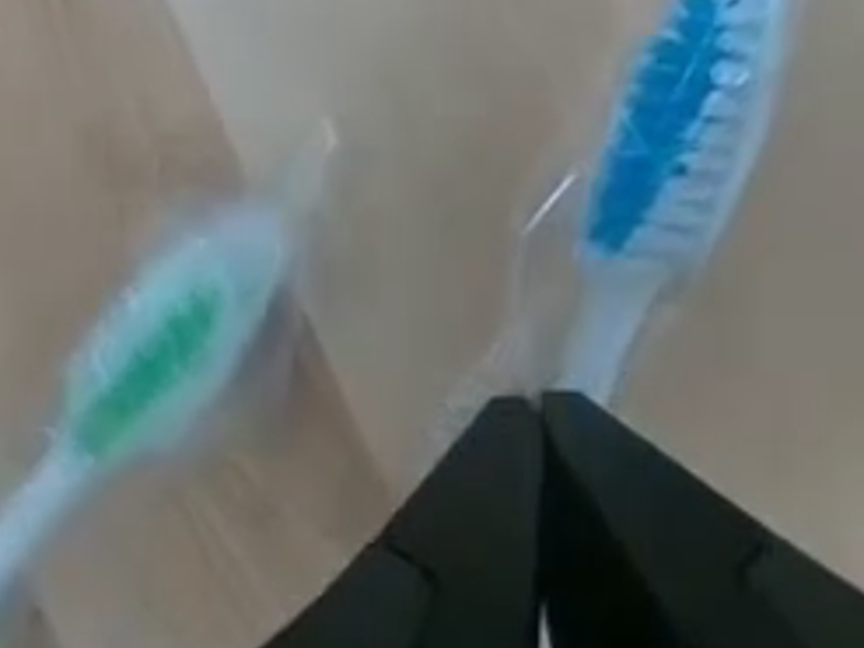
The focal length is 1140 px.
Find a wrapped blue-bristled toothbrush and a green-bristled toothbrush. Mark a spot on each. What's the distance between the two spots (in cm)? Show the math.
Wrapped blue-bristled toothbrush: at (662, 162), depth ~ 11.6 cm
Green-bristled toothbrush: at (138, 366), depth ~ 12.0 cm
Gap across the image ~ 5.9 cm
Depth gap = 12.0 - 11.6 = 0.4 cm
Total distance = sqrt(gap across the image**2 + depth gap**2) = sqrt(5.9**2 + 0.4**2) = 5.9 cm
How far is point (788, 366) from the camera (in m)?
0.12
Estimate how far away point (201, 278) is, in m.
0.12
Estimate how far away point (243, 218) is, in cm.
12.6
